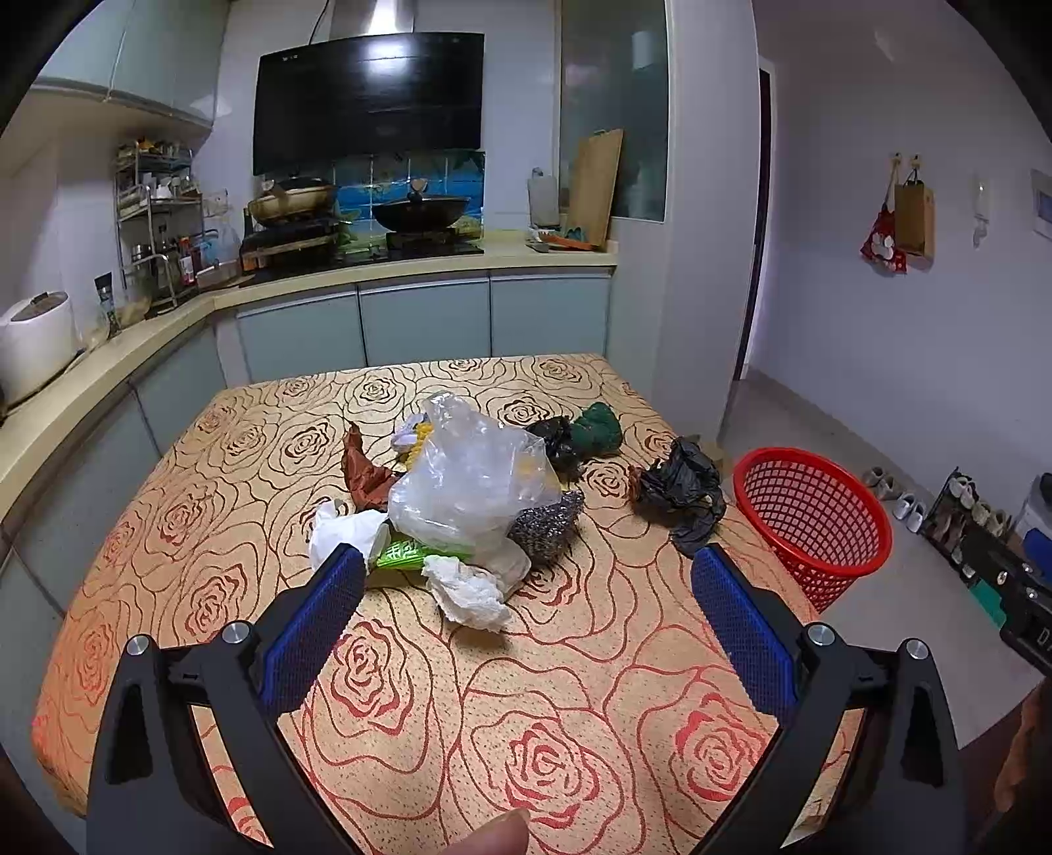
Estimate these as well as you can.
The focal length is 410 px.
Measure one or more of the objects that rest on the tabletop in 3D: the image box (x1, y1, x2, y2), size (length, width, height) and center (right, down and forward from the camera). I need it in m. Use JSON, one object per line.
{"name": "crumpled white tissue", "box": [421, 556, 513, 632], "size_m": [0.047, 0.040, 0.056], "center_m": [-0.034, 0.106, 0.220]}

